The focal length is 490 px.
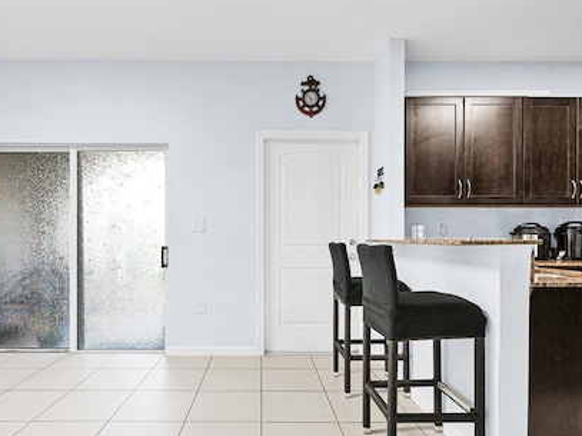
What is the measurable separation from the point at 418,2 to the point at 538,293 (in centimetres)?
222

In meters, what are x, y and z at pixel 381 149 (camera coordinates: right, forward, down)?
(0.77, 4.33, -0.59)

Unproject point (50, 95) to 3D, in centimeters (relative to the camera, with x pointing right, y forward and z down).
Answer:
(-219, 437, -112)

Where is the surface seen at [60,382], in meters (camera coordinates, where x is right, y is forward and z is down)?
(-1.71, 3.47, 1.22)

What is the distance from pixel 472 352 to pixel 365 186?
2.28 metres

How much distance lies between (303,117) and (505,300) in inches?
110

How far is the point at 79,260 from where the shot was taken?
4.40 meters

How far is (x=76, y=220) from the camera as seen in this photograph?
4.38 meters

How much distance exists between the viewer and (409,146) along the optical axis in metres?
4.34

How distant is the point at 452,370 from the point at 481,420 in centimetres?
51

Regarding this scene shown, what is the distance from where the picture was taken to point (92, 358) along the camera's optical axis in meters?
4.19

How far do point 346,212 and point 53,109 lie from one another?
2839mm

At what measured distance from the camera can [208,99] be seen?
4468 mm

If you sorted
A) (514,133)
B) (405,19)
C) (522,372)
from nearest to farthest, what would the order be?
1. (522,372)
2. (405,19)
3. (514,133)

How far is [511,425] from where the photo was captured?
216 cm

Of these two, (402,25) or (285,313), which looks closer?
(402,25)

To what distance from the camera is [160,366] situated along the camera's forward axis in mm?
3971

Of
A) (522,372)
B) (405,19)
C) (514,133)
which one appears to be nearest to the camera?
(522,372)

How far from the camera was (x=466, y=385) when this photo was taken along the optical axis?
8.20 feet

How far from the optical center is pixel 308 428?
2.72m

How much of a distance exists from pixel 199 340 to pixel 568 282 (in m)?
3.09

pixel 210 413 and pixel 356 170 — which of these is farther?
pixel 356 170

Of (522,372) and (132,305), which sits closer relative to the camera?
(522,372)
